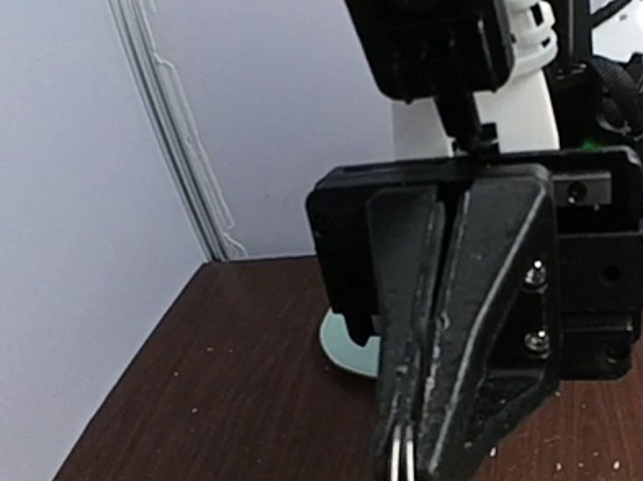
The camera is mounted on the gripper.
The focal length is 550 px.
**how far is point x=272, y=139 from point x=44, y=38 in real life
Give it in m.**
~0.38 metres

**camera to point x=143, y=419 distance pls
Give it in m.**
~0.65 metres

**How far is point x=530, y=355 from me, looking through this camera? Give it in m.**
~0.14 metres

